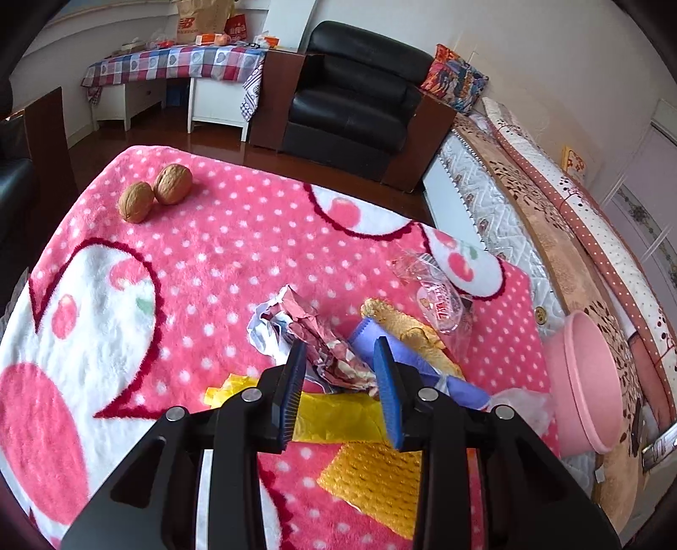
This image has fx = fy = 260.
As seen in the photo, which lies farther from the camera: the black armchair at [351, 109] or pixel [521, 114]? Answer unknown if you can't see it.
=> Pixel [521, 114] is the farther one.
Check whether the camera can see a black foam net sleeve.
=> No
